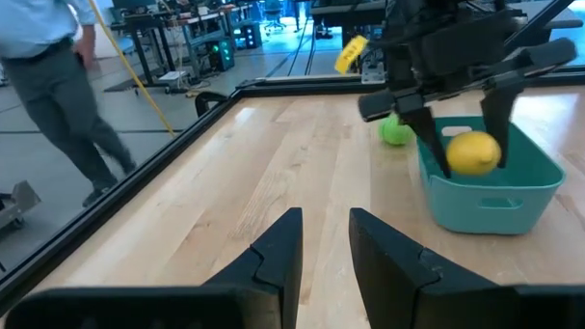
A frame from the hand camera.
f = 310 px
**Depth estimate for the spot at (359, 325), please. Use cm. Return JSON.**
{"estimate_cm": 21.7}

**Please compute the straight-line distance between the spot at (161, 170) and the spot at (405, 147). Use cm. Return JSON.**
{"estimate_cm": 35.4}

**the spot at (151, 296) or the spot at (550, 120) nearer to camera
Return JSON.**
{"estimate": "spot at (151, 296)"}

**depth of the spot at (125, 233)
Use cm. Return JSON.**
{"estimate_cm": 34.0}

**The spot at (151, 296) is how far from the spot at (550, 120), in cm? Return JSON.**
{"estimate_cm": 59.0}

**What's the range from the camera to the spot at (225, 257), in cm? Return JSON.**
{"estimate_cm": 29.2}

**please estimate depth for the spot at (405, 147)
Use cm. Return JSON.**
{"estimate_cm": 43.9}

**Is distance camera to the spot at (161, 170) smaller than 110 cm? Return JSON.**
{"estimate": true}

